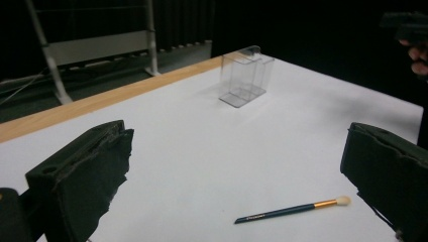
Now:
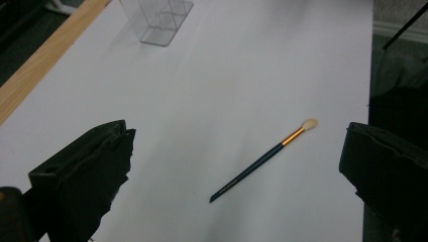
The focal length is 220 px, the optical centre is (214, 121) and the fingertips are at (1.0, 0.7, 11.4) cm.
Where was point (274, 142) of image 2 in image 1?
[307, 202]
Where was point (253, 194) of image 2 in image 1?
[280, 233]
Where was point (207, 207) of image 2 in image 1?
[231, 226]
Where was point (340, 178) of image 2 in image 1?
out of view
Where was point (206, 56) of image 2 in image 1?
[265, 125]
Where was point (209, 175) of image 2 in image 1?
[240, 202]
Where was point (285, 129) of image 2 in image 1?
[319, 196]
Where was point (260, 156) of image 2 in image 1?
[292, 206]
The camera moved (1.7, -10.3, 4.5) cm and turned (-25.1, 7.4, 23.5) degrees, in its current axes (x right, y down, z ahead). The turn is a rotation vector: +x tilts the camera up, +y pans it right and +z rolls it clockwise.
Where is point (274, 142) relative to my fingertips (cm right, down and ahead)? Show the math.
Match in image 1: (307, 202)
Lens distortion: small
Corrected for the turn = (307, 202) rotated by (25.1, -7.4, -23.5) degrees = (277, 69)
Disparity in y = 69 - 142 = -73 px
Pixels from centre = 69 - 121 = -52 px
Depth = (focal length * move down - pixels from centre * move ahead) / disparity = (220 * (-10.3) - (-52) * 4.5) / (-73) = (-2266 - (-234)) / (-73) = -2032 / (-73) = 27.8 cm
Right of the camera = (x - centre x) * depth / focal length = (274 - 214) * 27.8 / 220 = 7.6 cm
Down from the camera = (y - centre y) * depth / focal length = (142 - 121) * 27.8 / 220 = 2.7 cm
From the fingertips = (right, down, depth) - fingertips = (7.6, 2.7, 27.8) - (1.0, 0.7, 11.4) = (6.6, 2.0, 16.4) cm
Would closing now pinch that exact spot? no
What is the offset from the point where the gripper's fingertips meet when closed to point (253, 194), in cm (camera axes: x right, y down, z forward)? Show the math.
Match in image 1: (280, 233)
Lens distortion: small
Corrected for the turn = (280, 233) rotated by (25.1, -7.4, -23.5) degrees = (262, 104)
Disparity in y = 104 - 194 = -90 px
Pixels from centre = 104 - 121 = -17 px
Depth = (focal length * move down - pixels from centre * move ahead) / disparity = (220 * (-10.3) - (-17) * 4.5) / (-90) = (-2266 - (-76.5)) / (-90) = -2189.5 / (-90) = 24.3 cm
Right of the camera = (x - centre x) * depth / focal length = (253 - 214) * 24.3 / 220 = 4.3 cm
Down from the camera = (y - centre y) * depth / focal length = (194 - 121) * 24.3 / 220 = 8.1 cm
From the fingertips = (right, down, depth) - fingertips = (4.3, 8.1, 24.3) - (1.0, 0.7, 11.4) = (3.3, 7.4, 12.9) cm
Would closing now pinch that exact spot? no
